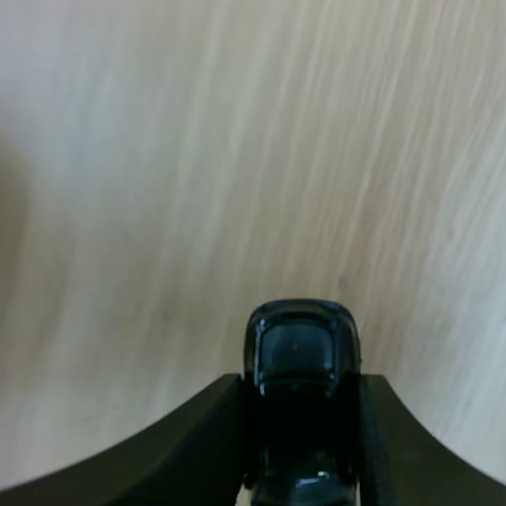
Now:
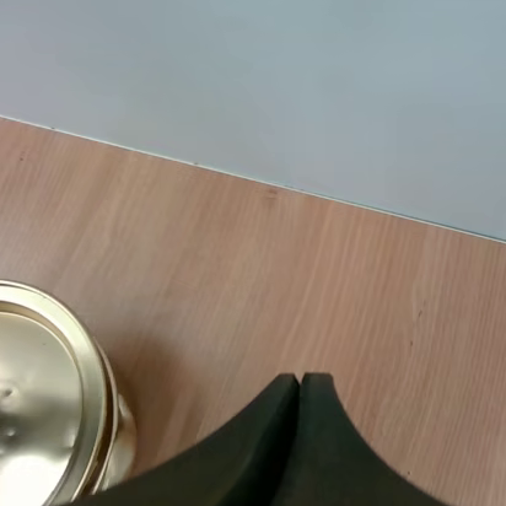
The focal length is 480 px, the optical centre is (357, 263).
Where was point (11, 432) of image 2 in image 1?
out of view
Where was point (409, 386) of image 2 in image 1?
[477, 186]
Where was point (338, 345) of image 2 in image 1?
[335, 109]
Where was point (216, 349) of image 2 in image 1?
[83, 122]
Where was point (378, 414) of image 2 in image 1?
[419, 240]
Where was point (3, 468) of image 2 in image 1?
out of view
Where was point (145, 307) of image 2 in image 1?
out of view
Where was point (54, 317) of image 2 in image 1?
out of view
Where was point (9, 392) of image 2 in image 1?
out of view
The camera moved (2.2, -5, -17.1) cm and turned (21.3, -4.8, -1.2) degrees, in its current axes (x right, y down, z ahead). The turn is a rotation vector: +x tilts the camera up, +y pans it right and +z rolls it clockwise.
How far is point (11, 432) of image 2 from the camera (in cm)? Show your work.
In image 1: out of view, so can't triangulate
Depth ≈ 26.7 cm
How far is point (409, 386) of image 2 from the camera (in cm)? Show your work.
In image 1: (477, 186)
Lens distortion: small
Without the rotation = (477, 186) rotated by (-21.3, 4.8, 1.2) degrees = (523, 370)
Shift in x = 523 - 409 = 114 px
Pixels from centre = 523 - 357 = 166 px
Depth = (focal length × move right - pixels from centre × move ahead) / shift = (480 × 2.2 - 166 × (-17.1)) / 114 = (1056 - (-2838.6)) / 114 = 3894.6 / 114 = 34.2 cm
